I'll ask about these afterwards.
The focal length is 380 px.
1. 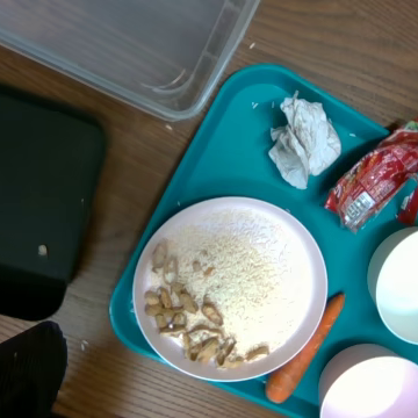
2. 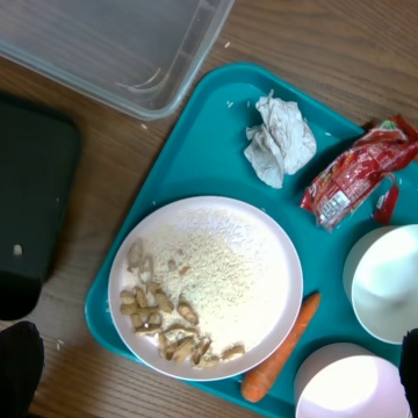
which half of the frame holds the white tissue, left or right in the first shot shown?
Right
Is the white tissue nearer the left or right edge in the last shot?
Right
